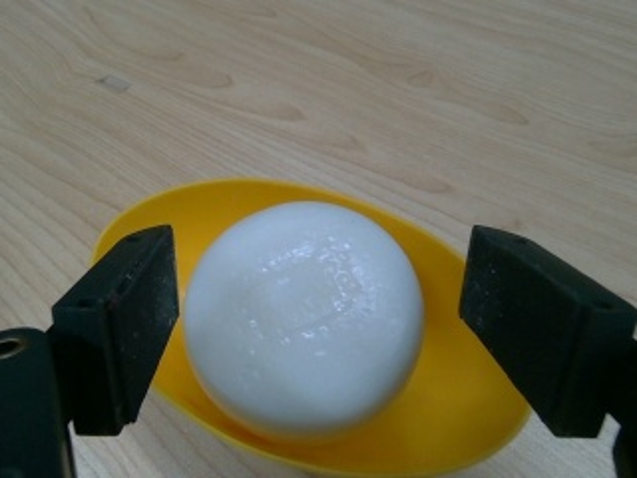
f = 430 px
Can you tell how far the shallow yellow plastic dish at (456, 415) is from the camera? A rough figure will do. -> About 11 cm
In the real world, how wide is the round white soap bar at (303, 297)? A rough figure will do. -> About 6 cm
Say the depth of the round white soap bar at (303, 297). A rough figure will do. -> About 11 cm
